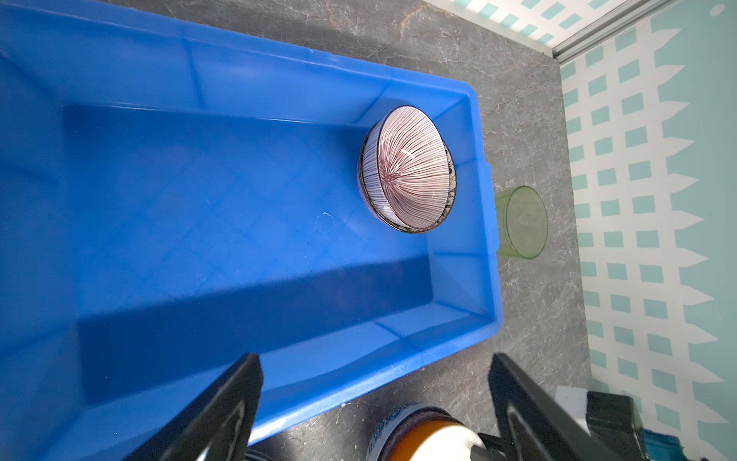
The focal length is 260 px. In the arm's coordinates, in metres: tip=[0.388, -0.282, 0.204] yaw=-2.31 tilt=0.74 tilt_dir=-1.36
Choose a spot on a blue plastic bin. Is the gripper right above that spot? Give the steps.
Blue plastic bin: at (195, 242)
Where the gripper would land: (282, 297)
Gap right in the picture ≈ -0.076 m
Gap up in the picture ≈ 0.050 m
Picture right, in the arm's axes = (cos(yaw), sin(yaw)) = (cos(-2.31), sin(-2.31)) = (-0.674, -0.739)
Picture up, in the arm's axes = (-sin(yaw), cos(yaw)) = (0.739, -0.674)
Move = gap right * picture right + gap up * picture up = -0.076 * (-0.674, -0.739) + 0.050 * (0.739, -0.674) = (0.088, 0.022) m
Goal = tip + move = (0.388, -0.282) + (0.088, 0.022) = (0.476, -0.260) m
Distance to move = sqrt(0.088^2 + 0.022^2) = 0.091 m
Lined up (within 0.02 m)? 0.091 >= 0.02, so no
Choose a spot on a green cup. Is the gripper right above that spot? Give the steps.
Green cup: at (520, 207)
Where the gripper would land: (282, 297)
Gap right in the picture ≈ 0.250 m
Gap up in the picture ≈ 0.091 m
Picture right, in the arm's axes = (cos(yaw), sin(yaw)) = (cos(-2.31), sin(-2.31)) = (-0.674, -0.739)
Picture up, in the arm's axes = (-sin(yaw), cos(yaw)) = (0.739, -0.674)
Move = gap right * picture right + gap up * picture up = 0.250 * (-0.674, -0.739) + 0.091 * (0.739, -0.674) = (-0.101, -0.246) m
Goal = tip + move = (0.388, -0.282) + (-0.101, -0.246) = (0.287, -0.528) m
Distance to move = sqrt((-0.101)^2 + (-0.246)^2) = 0.266 m
Lined up (within 0.02 m)? 0.266 >= 0.02, so no
